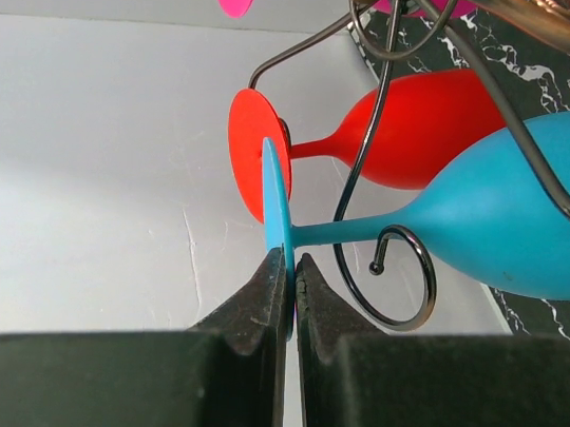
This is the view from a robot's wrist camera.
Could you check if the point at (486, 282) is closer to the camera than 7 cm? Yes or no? no
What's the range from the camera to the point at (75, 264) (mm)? ~376 mm
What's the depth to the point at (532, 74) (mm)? ~407 mm
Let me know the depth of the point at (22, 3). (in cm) ~45.4 cm
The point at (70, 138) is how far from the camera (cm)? ~42.3 cm
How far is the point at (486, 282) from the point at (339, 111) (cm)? ~45.8 cm
